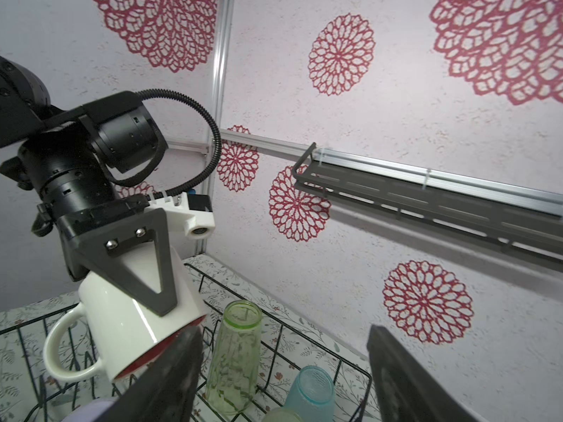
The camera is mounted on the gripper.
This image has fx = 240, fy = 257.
(1) the depth at the spot at pixel column 36, row 270 (m)?
Solution: 0.582 m
(2) The spot at pixel column 393, row 175 and the spot at pixel column 188, row 33: distance (m)?
Solution: 0.710 m
(3) Given the spot at pixel column 294, row 402 and the spot at pixel column 188, row 33, return the one farther from the camera.
Solution: the spot at pixel column 188, row 33
